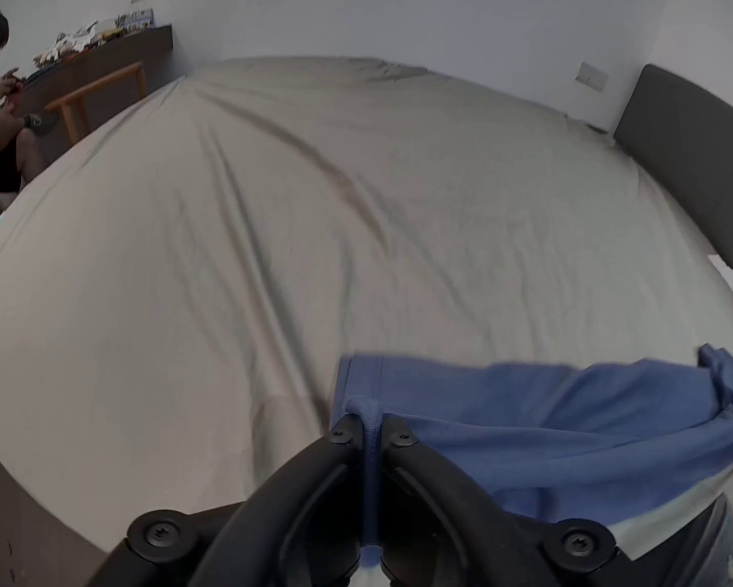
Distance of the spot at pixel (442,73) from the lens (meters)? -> 1.004
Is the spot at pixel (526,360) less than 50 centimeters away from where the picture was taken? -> yes
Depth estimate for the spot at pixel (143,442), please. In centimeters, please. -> 15.2
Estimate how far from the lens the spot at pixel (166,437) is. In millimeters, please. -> 159
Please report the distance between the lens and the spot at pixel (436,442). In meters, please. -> 0.155
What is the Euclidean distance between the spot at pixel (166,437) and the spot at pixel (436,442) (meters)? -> 0.182
